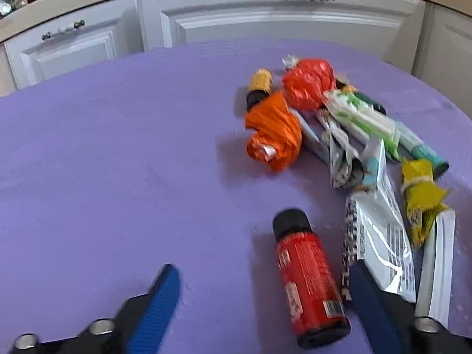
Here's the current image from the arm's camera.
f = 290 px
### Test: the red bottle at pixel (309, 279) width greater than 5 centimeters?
No

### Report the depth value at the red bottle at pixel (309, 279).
The red bottle at pixel (309, 279) sits about 4.7 inches away.

